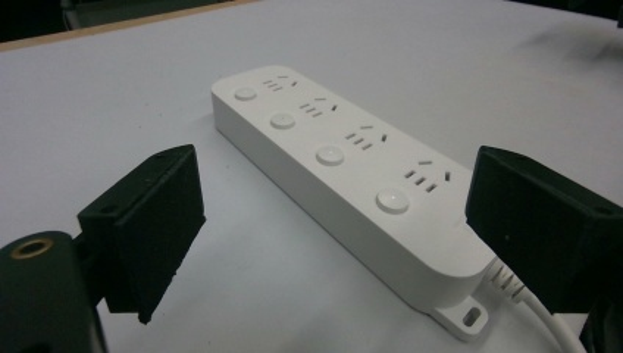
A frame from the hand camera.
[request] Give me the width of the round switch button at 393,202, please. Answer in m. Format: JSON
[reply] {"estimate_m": 0.015}
